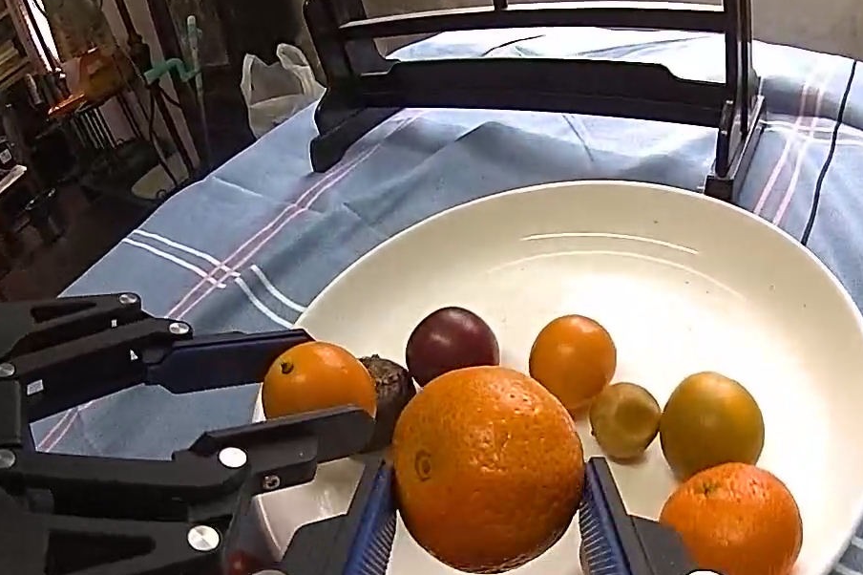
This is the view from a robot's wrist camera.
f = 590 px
**Question:** please estimate depth for the white plate
Measure in cm. Roughly is fine. Just the number.
**Answer:** 27

**Question:** Judging by the image, how wide do you think the large orange fruit @ column 487, row 449 is in cm? Roughly is fine. Just the number.
**Answer:** 4

**Question:** If you stretched a string from the tangerine @ column 736, row 518 straight to the white plate @ column 694, row 285, how long would it be in cm? Roughly is fine. Just the number.
**Answer:** 15

